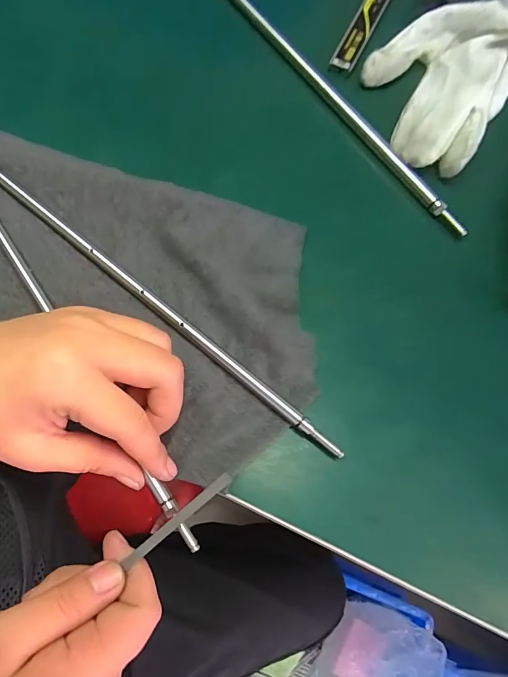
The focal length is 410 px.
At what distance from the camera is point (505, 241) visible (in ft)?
0.919

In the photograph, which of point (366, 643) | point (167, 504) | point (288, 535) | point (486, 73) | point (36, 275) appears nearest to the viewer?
point (167, 504)

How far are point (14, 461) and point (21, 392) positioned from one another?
4.1cm

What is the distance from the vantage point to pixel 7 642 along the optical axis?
142mm

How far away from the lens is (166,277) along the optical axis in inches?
9.35

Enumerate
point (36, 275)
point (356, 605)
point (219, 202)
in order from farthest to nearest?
point (356, 605) > point (219, 202) > point (36, 275)

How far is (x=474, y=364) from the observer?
24.5 cm

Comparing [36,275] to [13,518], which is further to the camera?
[13,518]

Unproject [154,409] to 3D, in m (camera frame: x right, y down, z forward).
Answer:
(-0.048, 0.034, 0.183)

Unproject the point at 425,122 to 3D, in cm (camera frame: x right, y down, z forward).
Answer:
(10.2, -13.2, 29.6)

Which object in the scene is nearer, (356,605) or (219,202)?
(219,202)

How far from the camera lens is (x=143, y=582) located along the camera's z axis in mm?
174

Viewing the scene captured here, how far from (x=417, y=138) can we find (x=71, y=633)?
1.105 feet

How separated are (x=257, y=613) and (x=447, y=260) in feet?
1.139

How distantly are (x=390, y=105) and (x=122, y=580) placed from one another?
1.170 ft

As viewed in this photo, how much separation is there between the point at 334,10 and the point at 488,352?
13.84 inches

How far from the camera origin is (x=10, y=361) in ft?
0.508

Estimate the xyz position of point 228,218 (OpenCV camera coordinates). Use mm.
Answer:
(-19, -69, 255)

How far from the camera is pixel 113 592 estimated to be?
168 mm

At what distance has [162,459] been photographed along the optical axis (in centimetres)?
18.2

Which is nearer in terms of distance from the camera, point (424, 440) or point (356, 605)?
point (424, 440)

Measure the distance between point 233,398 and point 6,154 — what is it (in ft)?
0.660

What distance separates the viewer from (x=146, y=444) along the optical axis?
171 millimetres
